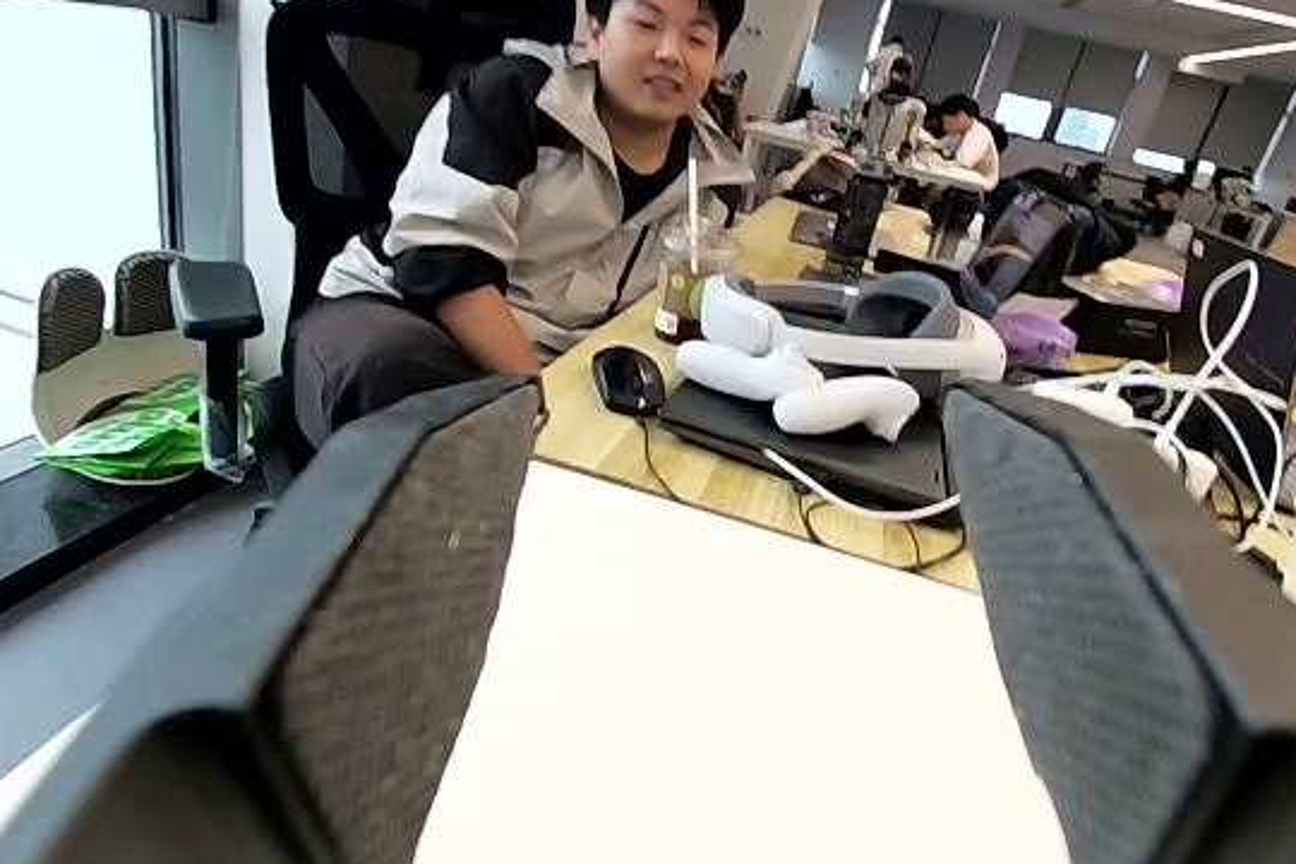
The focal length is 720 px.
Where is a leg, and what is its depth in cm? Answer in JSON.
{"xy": [361, 351], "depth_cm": 78.3}
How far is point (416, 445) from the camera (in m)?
0.069
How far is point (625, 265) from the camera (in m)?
1.062
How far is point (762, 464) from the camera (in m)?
0.600
